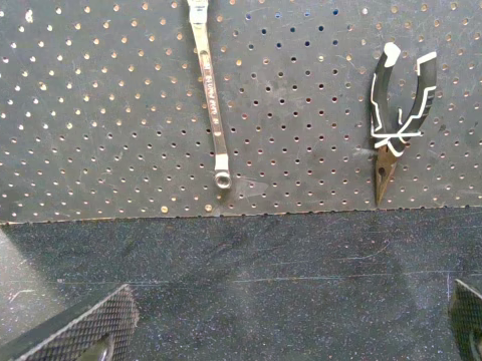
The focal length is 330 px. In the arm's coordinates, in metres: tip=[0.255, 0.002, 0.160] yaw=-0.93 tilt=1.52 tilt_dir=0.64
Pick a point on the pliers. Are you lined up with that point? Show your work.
Pliers: at (392, 133)
Spot straight below the gripper: below the image
Offset right in the image ≈ 0.090 m
Offset up in the image ≈ 0.242 m
Image right, in the arm's axes = (cos(yaw), sin(yaw)) = (cos(-0.93), sin(-0.93)) = (0.598, -0.802)
Image up, in the arm's axes = (-sin(yaw), cos(yaw)) = (0.802, 0.598)
Move = offset right * image right + offset up * image up = 0.090 * (0.598, -0.802) + 0.242 * (0.802, 0.598) = (0.248, 0.073) m
New position = tip + move = (0.255, 0.002) + (0.248, 0.073) = (0.503, 0.075) m
Distance to move = sqrt(0.248^2 + 0.073^2) = 0.259 m
Lined up (within 0.02 m)? 0.259 >= 0.02, so no
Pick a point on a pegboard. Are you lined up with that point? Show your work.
Pegboard: at (90, 136)
Spot straight below the gripper: below the image
Offset right in the image ≈ -0.219 m
Offset up in the image ≈ 0.237 m
Image right, in the arm's axes = (cos(yaw), sin(yaw)) = (cos(-0.93), sin(-0.93)) = (0.598, -0.802)
Image up, in the arm's axes = (-sin(yaw), cos(yaw)) = (0.802, 0.598)
Move = offset right * image right + offset up * image up = -0.219 * (0.598, -0.802) + 0.237 * (0.802, 0.598) = (0.059, 0.317) m
New position = tip + move = (0.255, 0.002) + (0.059, 0.317) = (0.314, 0.319) m
Distance to move = sqrt(0.059^2 + 0.317^2) = 0.322 m
Lined up (within 0.02 m)? 0.322 >= 0.02, so no
